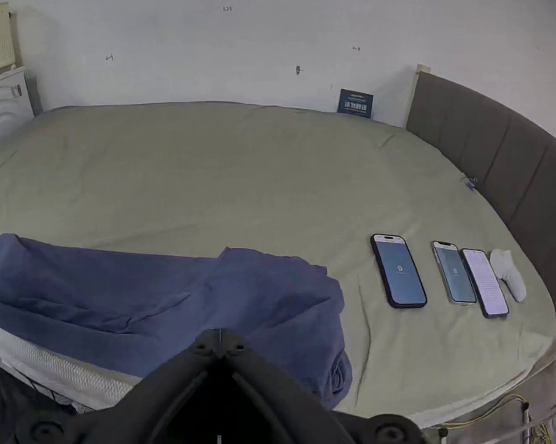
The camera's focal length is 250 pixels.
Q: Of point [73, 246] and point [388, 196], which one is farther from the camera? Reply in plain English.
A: Farther: point [388, 196]
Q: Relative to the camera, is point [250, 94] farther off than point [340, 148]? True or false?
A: True
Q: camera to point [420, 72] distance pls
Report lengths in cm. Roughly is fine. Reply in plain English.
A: It's 97 cm away.
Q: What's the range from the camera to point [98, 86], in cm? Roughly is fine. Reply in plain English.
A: Its depth is about 100 cm.
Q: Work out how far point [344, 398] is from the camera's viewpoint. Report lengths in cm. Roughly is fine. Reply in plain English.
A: 24 cm or so.
